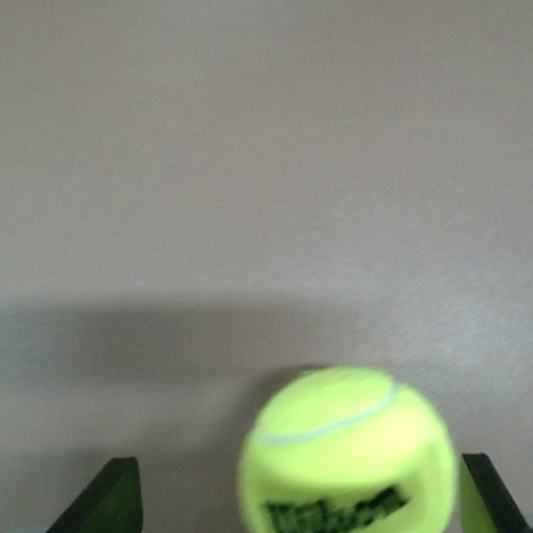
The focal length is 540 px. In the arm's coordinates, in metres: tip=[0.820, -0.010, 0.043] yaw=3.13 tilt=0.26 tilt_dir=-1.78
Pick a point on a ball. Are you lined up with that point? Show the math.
Ball: at (348, 473)
Spot straight below the gripper: (301, 470)
Error right in the picture ≈ 0.013 m
Error up in the picture ≈ 0.002 m
Picture right, in the arm's axes = (cos(yaw), sin(yaw)) = (cos(3.13), sin(3.13)) = (-1.000, 0.012)
Picture up, in the arm's axes = (-sin(yaw), cos(yaw)) = (-0.012, -1.000)
Move = error right × picture right + error up × picture up = 0.013 × (-1.000, 0.012) + 0.002 × (-0.012, -1.000) = (-0.013, -0.002) m
New position = tip + move = (0.820, -0.010) + (-0.013, -0.002) = (0.807, -0.012) m
Distance to move = √((-0.013)² + (-0.002)²) = 0.013 m
Lined up (within 0.02 m)? 0.013 < 0.02, so yes
